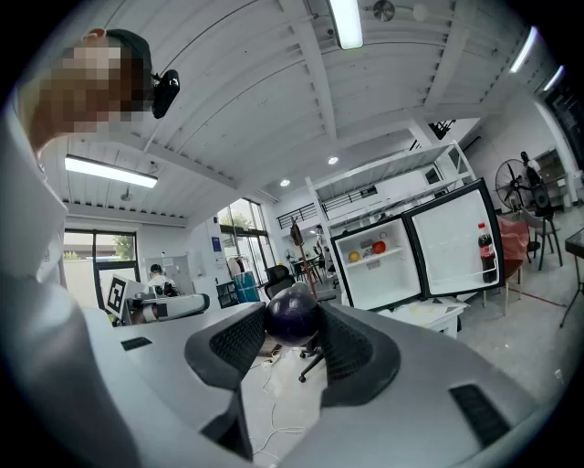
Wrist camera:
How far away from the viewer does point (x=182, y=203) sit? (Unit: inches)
about 91.8 in
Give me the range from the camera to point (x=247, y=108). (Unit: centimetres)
about 117.7 cm
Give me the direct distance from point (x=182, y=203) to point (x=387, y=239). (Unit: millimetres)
about 3299 mm
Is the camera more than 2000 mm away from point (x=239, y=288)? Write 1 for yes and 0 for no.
1
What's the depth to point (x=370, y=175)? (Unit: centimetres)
about 147.1 cm
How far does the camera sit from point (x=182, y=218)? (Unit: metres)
about 2.815 m
